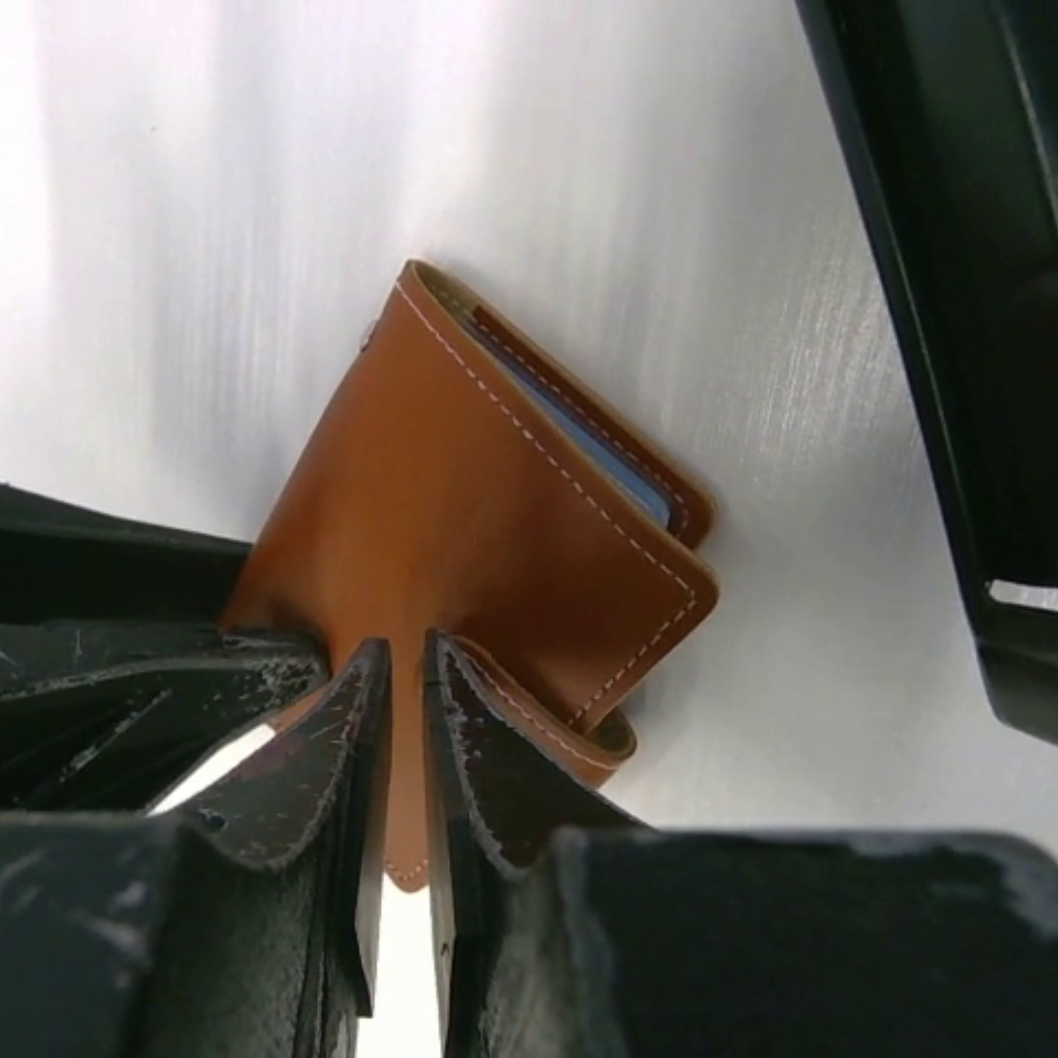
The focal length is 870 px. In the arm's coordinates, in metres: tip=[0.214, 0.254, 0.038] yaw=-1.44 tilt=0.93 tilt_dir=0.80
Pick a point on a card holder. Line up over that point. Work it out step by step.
Card holder: at (472, 488)
Spot straight below the gripper: (455, 635)
Gap right in the picture ≈ 0.004 m
Gap up in the picture ≈ 0.028 m
Picture right, in the arm's axes = (cos(yaw), sin(yaw)) = (cos(-1.44), sin(-1.44)) = (0.130, -0.991)
Picture up, in the arm's axes = (-sin(yaw), cos(yaw)) = (0.991, 0.130)
Move = gap right × picture right + gap up × picture up = 0.004 × (0.130, -0.991) + 0.028 × (0.991, 0.130) = (0.028, 0.000) m
Target = tip + move = (0.214, 0.254) + (0.028, 0.000) = (0.242, 0.254) m
Length of the move = √(0.028² + 0.000²) = 0.028 m
Already lined up (within 0.02 m)? 0.028 ≥ 0.02, so no
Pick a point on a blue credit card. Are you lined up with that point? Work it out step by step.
Blue credit card: at (618, 466)
Spot straight below the gripper: (455, 635)
Gap right in the picture ≈ 0.025 m
Gap up in the picture ≈ 0.032 m
Picture right, in the arm's axes = (cos(yaw), sin(yaw)) = (cos(-1.44), sin(-1.44)) = (0.130, -0.991)
Picture up, in the arm's axes = (-sin(yaw), cos(yaw)) = (0.991, 0.130)
Move = gap right × picture right + gap up × picture up = 0.025 × (0.130, -0.991) + 0.032 × (0.991, 0.130) = (0.035, -0.021) m
Target = tip + move = (0.214, 0.254) + (0.035, -0.021) = (0.249, 0.233) m
Length of the move = √(0.035² + (-0.021)²) = 0.041 m
Lined up (within 0.02 m)? 0.041 ≥ 0.02, so no
